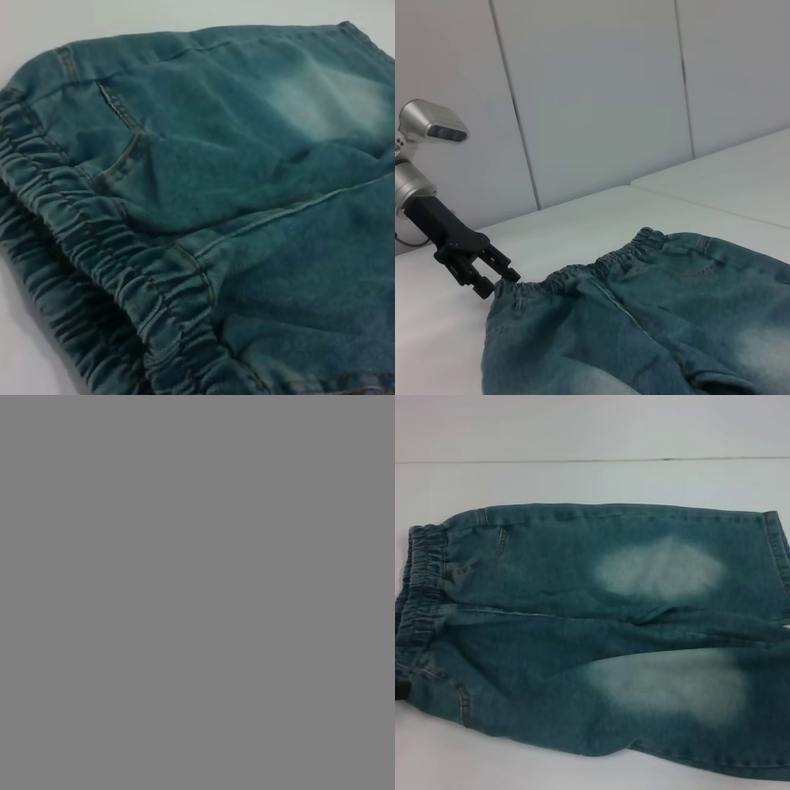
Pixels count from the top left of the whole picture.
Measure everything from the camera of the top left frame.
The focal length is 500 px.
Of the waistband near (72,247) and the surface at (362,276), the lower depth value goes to the waistband near (72,247).
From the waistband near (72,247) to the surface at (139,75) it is 174 millimeters.
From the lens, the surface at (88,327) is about 233 millimeters away.
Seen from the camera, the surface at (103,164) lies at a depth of 293 millimeters.
